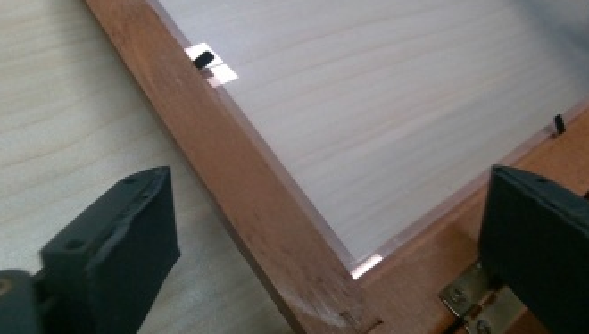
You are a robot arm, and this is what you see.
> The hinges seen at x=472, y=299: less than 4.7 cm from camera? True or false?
false
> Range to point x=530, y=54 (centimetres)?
23.0 cm
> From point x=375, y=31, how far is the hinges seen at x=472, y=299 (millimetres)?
148 mm
